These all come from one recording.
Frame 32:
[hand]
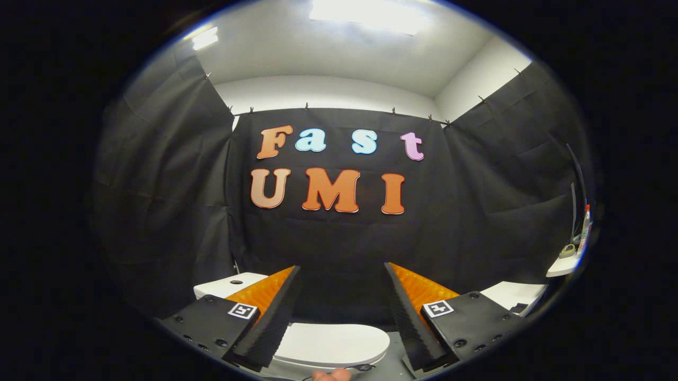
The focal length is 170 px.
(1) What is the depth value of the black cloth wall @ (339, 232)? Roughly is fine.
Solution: 122 cm
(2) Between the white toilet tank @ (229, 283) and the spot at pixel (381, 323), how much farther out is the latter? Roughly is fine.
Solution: 54 cm
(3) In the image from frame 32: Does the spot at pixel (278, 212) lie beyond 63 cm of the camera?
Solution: yes
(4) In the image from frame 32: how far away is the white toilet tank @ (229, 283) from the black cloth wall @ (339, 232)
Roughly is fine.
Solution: 84 cm
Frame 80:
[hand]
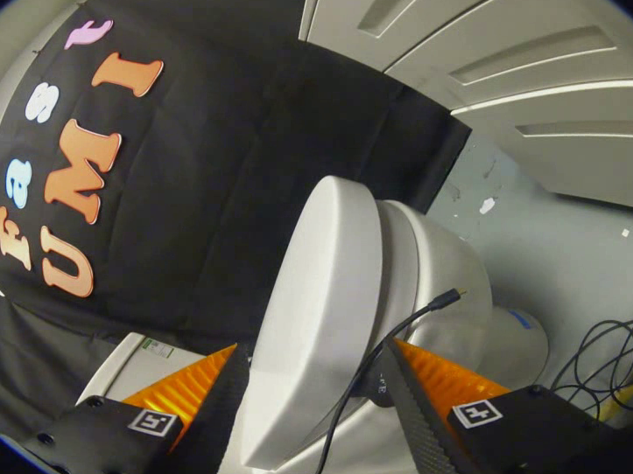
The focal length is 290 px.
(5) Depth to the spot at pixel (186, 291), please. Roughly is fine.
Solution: 115 cm
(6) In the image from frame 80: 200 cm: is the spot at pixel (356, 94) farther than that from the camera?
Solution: no
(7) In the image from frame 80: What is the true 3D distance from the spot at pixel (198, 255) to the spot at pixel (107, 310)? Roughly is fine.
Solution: 65 cm
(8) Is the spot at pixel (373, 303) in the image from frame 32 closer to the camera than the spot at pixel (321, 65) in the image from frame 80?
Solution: no
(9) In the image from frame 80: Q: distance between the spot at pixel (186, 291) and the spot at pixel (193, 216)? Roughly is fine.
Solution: 40 cm
